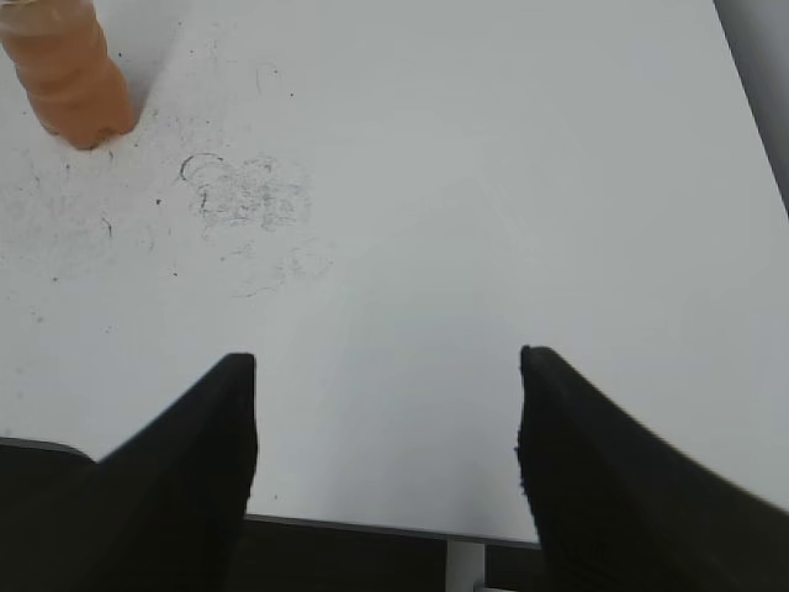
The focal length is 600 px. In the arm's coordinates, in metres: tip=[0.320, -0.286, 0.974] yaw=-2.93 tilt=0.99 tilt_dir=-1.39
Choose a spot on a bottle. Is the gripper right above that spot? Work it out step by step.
Bottle: pixel (53, 40)
Going straight down, the gripper lands at: (364, 551)
Gap right in the image ≈ -0.175 m
Gap up in the image ≈ 0.245 m
Image right, in the arm's axes = (cos(yaw), sin(yaw)) = (cos(-2.93), sin(-2.93)) = (-0.978, -0.210)
Image up, in the arm's axes = (-sin(yaw), cos(yaw)) = (0.210, -0.978)
Move = gap right × image right + gap up × image up = -0.175 × (-0.978, -0.210) + 0.245 × (0.210, -0.978) = (0.223, -0.203) m
Goal = tip + move = (0.320, -0.286) + (0.223, -0.203) = (0.543, -0.489) m
Distance to move = √(0.223² + (-0.203)²) = 0.302 m
Lined up (within 0.02 m)? 0.302 ≥ 0.02, so no
